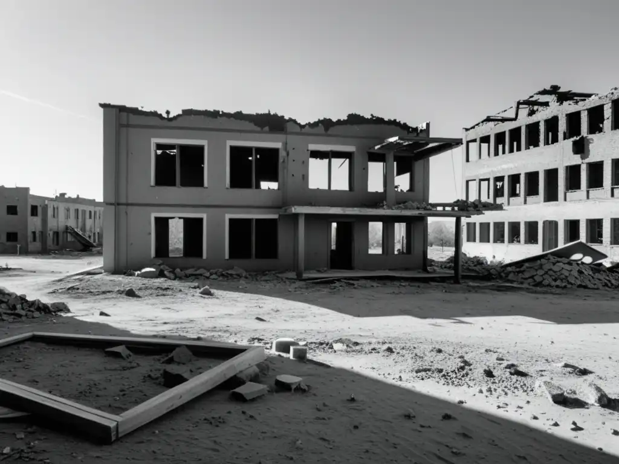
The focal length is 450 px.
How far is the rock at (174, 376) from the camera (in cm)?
498.8
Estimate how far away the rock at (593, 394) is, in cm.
528.9
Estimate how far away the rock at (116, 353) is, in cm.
620.7
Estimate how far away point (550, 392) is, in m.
5.340
